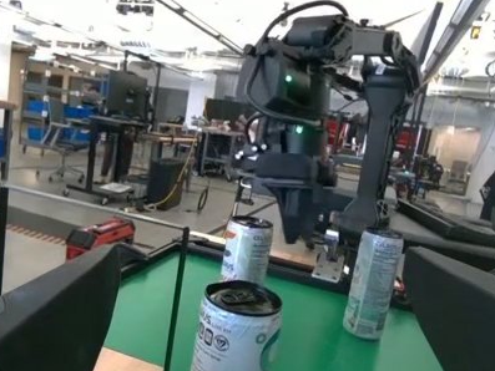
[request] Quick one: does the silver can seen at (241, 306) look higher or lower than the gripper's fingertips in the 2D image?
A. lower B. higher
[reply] A
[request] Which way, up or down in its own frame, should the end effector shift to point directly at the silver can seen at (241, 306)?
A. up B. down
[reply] B
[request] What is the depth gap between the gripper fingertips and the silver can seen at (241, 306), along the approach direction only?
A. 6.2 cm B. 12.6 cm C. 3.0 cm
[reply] B
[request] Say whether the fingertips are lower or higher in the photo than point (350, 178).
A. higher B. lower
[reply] B
